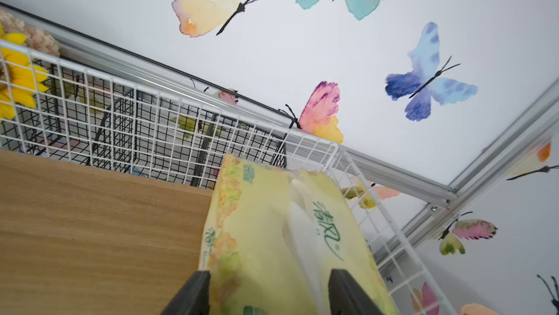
Please estimate the fingertips' distance from the pale yellow tissue pack at pixel (270, 275). Report lengths in cm. Answer in a sentence. -> I estimate 0.6 cm.
